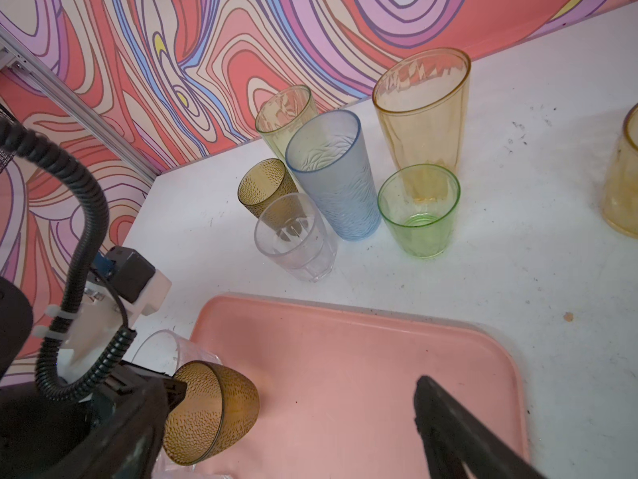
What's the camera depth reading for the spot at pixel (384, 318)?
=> Relative to the camera, the spot at pixel (384, 318) sits at a depth of 11.6 inches.
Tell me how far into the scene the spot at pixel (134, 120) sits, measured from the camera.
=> The depth of the spot at pixel (134, 120) is 25.1 inches.
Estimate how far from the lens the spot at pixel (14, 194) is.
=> Looking through the camera, the spot at pixel (14, 194) is about 19.1 inches away.
